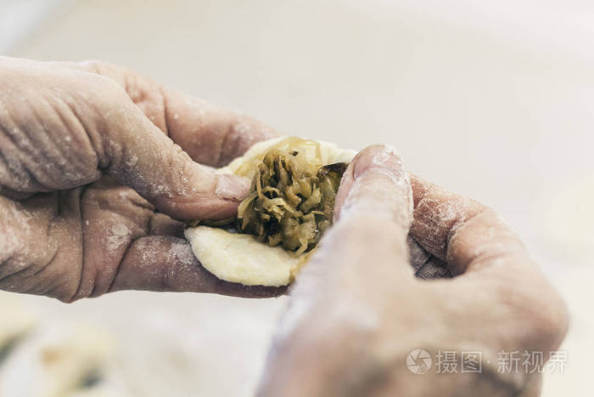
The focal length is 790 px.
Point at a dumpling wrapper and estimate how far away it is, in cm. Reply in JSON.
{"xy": [244, 246], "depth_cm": 32.2}
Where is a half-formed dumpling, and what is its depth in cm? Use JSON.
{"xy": [274, 212], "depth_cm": 31.5}
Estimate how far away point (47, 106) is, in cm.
29.2
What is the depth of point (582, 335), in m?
0.472
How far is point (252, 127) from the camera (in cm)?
37.5
